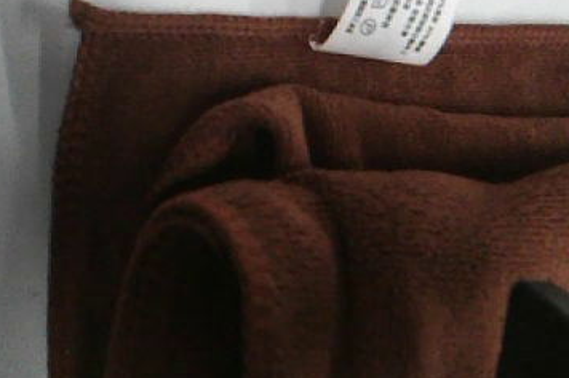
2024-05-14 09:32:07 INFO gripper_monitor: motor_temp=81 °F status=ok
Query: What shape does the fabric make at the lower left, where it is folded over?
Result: The fabric bends over into a rounded arch there.
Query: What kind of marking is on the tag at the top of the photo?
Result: The tag has small dark printed text and symbols on it.
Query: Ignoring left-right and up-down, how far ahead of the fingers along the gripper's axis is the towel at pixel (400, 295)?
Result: Approx. 0.6 cm.
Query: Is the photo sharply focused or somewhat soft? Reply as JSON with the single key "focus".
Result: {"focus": "somewhat soft"}
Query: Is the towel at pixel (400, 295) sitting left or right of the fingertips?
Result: Right.
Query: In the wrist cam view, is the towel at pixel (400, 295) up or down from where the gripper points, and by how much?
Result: Up by 0.4 cm.
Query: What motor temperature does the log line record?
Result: The log line records a motor temperature of 81 °F.
